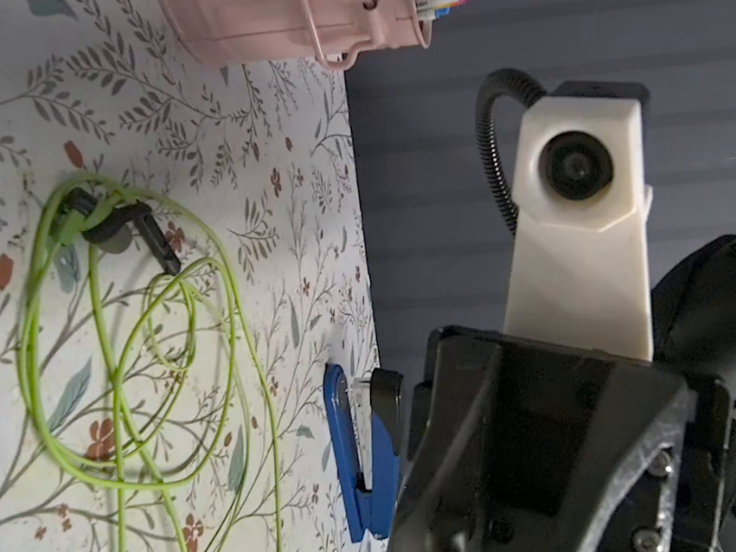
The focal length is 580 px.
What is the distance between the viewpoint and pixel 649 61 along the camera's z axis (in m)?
0.56

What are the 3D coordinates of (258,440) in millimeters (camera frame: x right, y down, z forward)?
(-60, 88, 345)

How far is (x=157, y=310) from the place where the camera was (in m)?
0.26

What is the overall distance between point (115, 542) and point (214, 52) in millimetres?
209

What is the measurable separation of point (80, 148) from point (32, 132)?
0.02 meters

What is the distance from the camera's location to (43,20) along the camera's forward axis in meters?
0.21

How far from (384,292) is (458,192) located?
0.14m

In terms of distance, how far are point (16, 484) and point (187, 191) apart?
0.464ft

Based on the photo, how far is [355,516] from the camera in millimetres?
495

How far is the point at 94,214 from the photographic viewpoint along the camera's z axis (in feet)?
0.69

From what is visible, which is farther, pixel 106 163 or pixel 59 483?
pixel 106 163

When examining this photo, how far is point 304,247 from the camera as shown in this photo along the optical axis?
0.44 meters

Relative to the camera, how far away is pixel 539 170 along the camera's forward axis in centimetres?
15.8

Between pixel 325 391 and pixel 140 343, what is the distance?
0.751 feet

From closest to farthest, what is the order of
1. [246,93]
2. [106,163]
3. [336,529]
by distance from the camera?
[106,163]
[246,93]
[336,529]

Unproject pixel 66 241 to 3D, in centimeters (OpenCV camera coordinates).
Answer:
(-9.6, -1.0, 20.5)

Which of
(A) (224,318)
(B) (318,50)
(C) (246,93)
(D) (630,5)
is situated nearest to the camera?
(B) (318,50)

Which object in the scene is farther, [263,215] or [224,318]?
[263,215]

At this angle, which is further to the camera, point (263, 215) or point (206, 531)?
point (263, 215)

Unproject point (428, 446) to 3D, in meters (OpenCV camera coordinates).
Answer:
(0.015, 0.037, 0.134)

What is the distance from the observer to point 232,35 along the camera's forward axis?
0.29 metres

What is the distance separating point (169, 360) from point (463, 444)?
16.8cm

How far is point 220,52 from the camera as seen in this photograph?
0.985 feet
